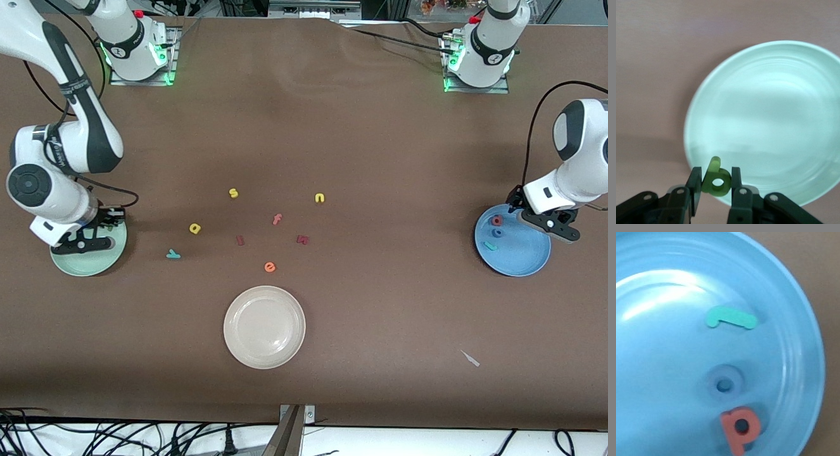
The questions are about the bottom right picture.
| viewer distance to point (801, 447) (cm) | 23.0 |
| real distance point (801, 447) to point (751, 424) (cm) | 3.4 |
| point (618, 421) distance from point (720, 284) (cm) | 11.6 |
